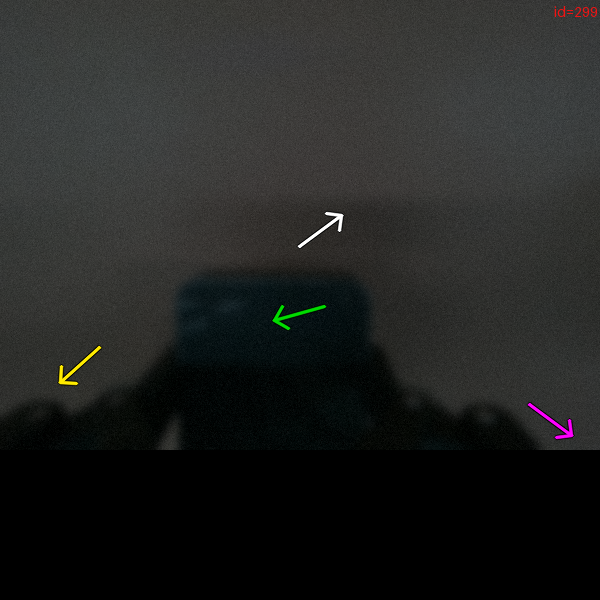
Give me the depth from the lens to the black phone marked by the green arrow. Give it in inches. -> 5.3 inches.
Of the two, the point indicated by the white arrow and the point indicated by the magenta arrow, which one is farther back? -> The point indicated by the magenta arrow.
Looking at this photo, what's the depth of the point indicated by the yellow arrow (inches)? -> 8.1 inches.
